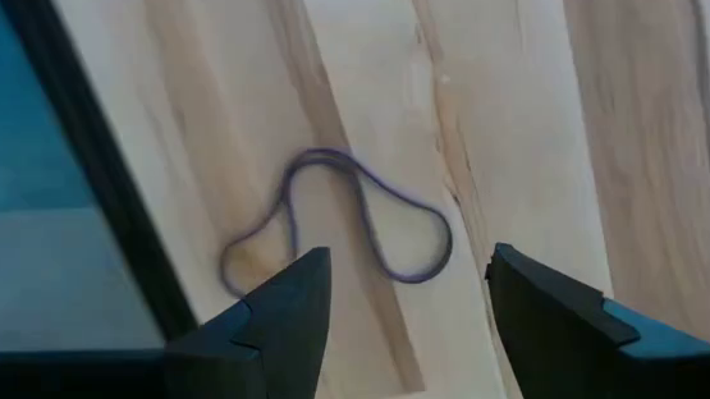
Query: Depth estimate for the spot at (495, 141), please. Write numbers in words.
Result: Sixteen centimetres.
Query: camera to the spot at (605, 39) distance pls
Write numbers in words.
Result: Fourteen centimetres.
Query: Farther one, the spot at (357, 297) or the spot at (248, 13)?
Result: The spot at (357, 297).
Query: What's the camera's distance to the spot at (119, 276)? Write numbers in words.
Result: Twenty-three centimetres.
Query: Compute the norm of the vector from the spot at (357, 297) to the spot at (608, 179). Write numbers in words.
Result: Eleven centimetres.
Query: I want to know how far the spot at (248, 13) is from the spot at (119, 276). Write numbers in words.
Result: Sixteen centimetres.
Query: How far is the spot at (605, 39) from the spot at (549, 169)? Write numbers in words.
Result: Five centimetres.
